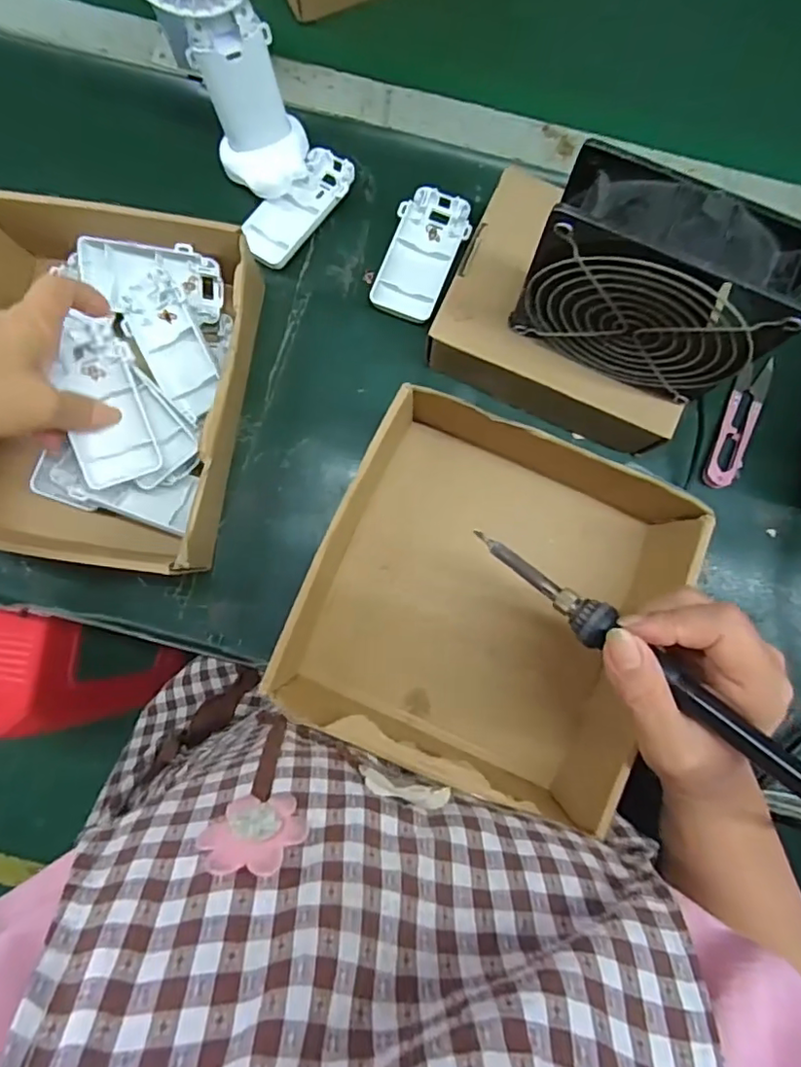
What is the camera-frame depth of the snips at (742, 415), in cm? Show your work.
Edges: (760, 361), (714, 489)
Real size across the view ~ 9.5 cm
Size in the image = sqrt((760 - 714)**2 + (489 - 361)**2) = 136 px
Focal length ~ 580 px
Distance = focal length * real size / size in the image = 580 * 9.5 / 136 = 40.5 cm
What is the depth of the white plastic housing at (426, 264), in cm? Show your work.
Edges: (446, 193), (399, 318)
Real size across the view ~ 9.6 cm
Size in the image = sqrt((446 - 399)**2 + (318 - 193)**2) = 134 px
Distance = focal length * real size / size in the image = 580 * 9.6 / 134 = 41.6 cm
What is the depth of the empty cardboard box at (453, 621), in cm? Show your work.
Edges: (286, 617), (634, 764)
Real size across the view ~ 23.4 cm
Size in the image = sqrt((634 - 286)**2 + (764 - 617)**2) = 378 px
Distance = focal length * real size / size in the image = 580 * 23.4 / 378 = 35.9 cm
